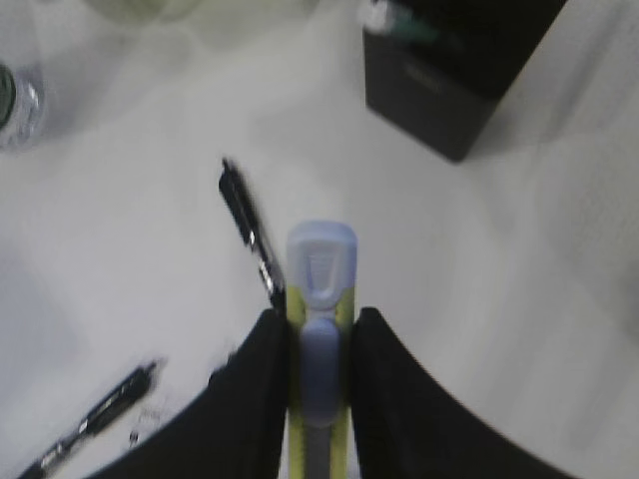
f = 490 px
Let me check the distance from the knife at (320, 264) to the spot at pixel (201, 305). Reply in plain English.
Between the knife at (320, 264) and the spot at pixel (201, 305), the distance is 238 millimetres.
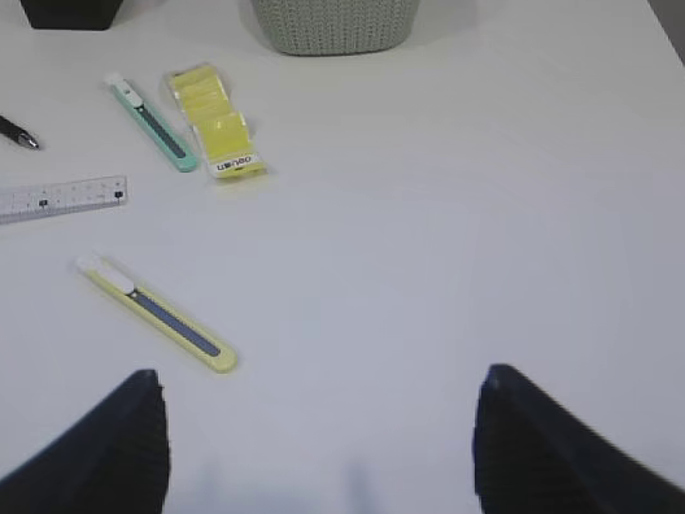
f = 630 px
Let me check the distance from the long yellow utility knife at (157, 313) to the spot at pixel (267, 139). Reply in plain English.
Between the long yellow utility knife at (157, 313) and the spot at pixel (267, 139), the distance is 168 millimetres.
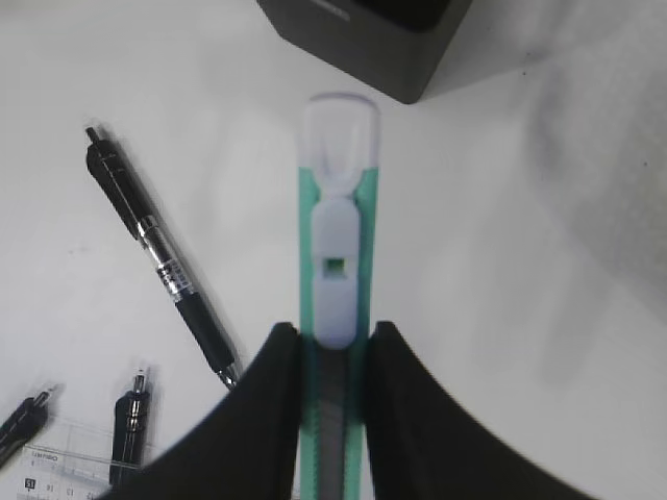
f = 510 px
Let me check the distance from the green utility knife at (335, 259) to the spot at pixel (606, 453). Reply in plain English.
Between the green utility knife at (335, 259) and the spot at pixel (606, 453), the distance is 199 millimetres.
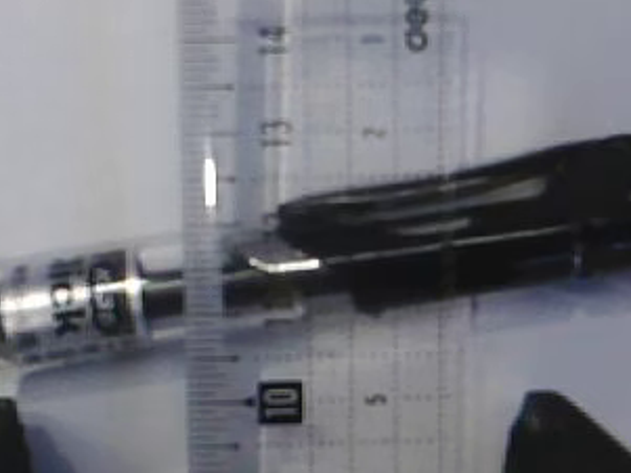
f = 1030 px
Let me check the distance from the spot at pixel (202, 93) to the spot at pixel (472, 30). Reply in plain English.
Between the spot at pixel (202, 93) and the spot at pixel (472, 30), the distance is 34 millimetres.
